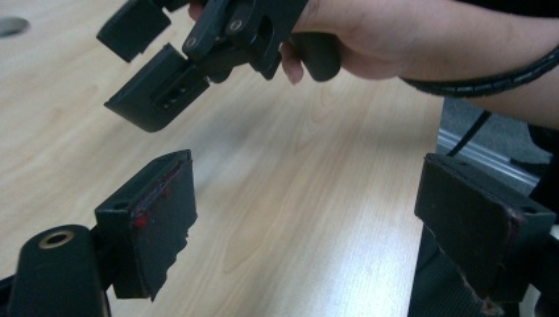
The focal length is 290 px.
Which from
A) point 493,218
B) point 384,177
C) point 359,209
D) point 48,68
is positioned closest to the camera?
point 493,218

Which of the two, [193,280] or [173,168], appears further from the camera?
[193,280]

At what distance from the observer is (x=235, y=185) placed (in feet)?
0.813

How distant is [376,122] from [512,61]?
0.136 m

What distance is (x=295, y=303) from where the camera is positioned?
195 mm

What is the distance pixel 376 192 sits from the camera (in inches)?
10.20

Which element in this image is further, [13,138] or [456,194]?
[13,138]

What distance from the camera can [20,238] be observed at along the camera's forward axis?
0.202 m

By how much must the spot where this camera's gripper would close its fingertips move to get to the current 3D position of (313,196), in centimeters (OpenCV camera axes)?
(2.0, 2.5, 13.6)

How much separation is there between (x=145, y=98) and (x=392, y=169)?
0.759 ft

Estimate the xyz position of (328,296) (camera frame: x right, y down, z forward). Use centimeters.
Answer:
(3.5, 9.7, 20.0)

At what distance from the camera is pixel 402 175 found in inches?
10.81

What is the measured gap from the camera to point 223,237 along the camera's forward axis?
0.718ft

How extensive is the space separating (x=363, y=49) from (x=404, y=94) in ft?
0.669

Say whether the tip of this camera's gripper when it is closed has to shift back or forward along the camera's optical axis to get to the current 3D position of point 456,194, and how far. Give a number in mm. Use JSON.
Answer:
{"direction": "back", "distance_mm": 34}

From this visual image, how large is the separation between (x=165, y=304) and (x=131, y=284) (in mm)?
141

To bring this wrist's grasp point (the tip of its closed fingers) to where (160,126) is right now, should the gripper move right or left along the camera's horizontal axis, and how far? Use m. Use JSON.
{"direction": "left", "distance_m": 0.065}

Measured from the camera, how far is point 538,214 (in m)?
0.062

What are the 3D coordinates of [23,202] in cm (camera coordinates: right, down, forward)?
(-19.6, 3.4, 21.7)

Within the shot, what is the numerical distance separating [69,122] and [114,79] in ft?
0.228

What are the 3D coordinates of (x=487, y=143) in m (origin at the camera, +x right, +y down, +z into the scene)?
(0.931, -0.069, 1.274)

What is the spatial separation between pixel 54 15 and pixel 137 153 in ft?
0.914

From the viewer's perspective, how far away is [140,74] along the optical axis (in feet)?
0.385

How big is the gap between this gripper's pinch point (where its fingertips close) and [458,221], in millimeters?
54

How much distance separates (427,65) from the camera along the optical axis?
191 millimetres

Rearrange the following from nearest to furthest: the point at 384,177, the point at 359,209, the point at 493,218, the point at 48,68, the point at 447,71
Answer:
1. the point at 493,218
2. the point at 447,71
3. the point at 359,209
4. the point at 384,177
5. the point at 48,68

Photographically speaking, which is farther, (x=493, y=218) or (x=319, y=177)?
(x=319, y=177)
